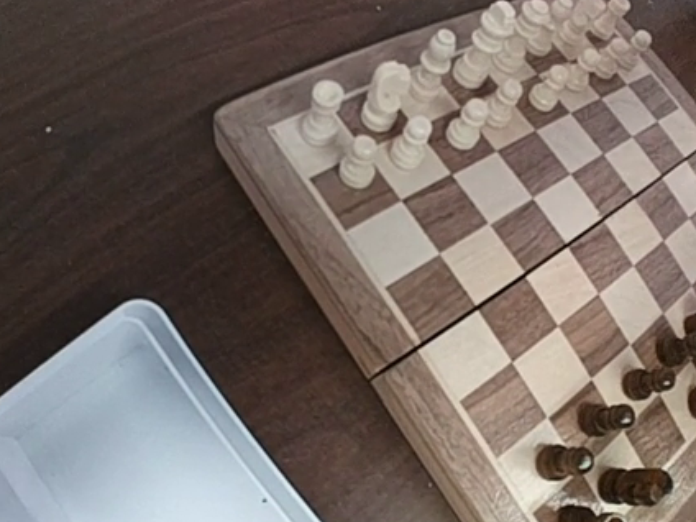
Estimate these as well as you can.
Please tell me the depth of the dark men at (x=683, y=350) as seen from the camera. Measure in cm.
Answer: 23.6
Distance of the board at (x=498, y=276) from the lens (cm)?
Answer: 24.3
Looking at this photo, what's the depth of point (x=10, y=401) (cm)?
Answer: 17.5
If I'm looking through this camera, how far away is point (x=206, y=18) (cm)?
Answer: 30.2
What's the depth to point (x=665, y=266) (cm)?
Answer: 26.3
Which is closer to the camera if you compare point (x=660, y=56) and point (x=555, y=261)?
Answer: point (x=555, y=261)
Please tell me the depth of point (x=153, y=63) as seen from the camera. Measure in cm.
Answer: 28.5
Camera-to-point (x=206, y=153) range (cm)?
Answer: 27.0
